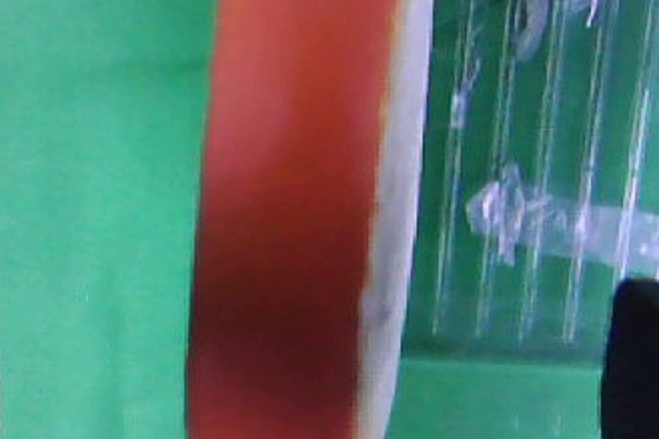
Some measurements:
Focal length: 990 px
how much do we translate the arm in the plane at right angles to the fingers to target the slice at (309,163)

0.2 cm to the right and 2.9 cm up.

